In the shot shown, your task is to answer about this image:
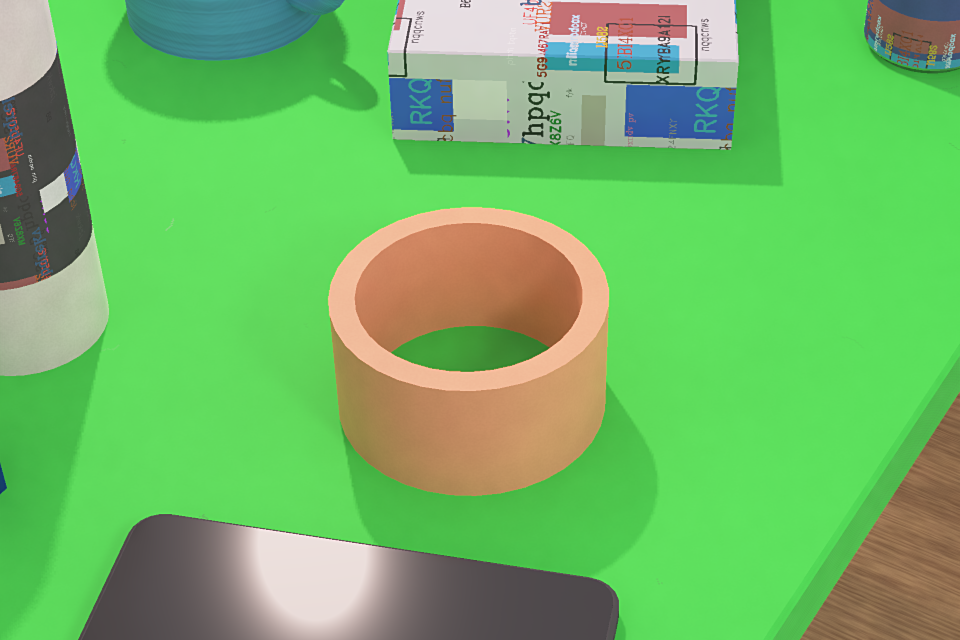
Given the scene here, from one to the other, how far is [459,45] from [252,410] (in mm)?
182

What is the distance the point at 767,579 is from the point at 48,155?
27.2cm

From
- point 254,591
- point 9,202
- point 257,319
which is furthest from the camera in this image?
point 257,319

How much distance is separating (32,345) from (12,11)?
0.13 metres

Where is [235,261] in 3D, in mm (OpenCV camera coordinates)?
(-93, -22, 716)

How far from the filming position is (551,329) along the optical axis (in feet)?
2.20

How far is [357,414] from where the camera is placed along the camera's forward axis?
0.62 m

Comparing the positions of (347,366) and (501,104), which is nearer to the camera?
(347,366)

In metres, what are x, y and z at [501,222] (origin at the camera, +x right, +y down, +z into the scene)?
(0.007, -0.034, 0.653)

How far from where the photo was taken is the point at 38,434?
0.65 m

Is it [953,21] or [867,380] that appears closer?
[867,380]

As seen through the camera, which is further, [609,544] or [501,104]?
[501,104]

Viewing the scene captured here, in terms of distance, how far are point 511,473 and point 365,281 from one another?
0.08 metres

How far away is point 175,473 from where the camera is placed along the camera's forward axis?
0.63m

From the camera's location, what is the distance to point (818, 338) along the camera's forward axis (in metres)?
0.68

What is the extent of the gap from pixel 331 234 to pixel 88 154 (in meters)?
0.12

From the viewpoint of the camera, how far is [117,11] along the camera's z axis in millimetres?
850

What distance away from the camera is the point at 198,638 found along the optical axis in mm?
569

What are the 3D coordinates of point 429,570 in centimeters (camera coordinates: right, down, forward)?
(-1.6, 7.8, 58.7)

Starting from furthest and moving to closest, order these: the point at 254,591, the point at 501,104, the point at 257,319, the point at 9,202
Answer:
the point at 501,104, the point at 257,319, the point at 9,202, the point at 254,591

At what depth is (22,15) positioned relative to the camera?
1.934 ft

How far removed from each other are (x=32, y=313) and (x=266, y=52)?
214 millimetres

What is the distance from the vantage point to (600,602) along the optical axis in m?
0.58
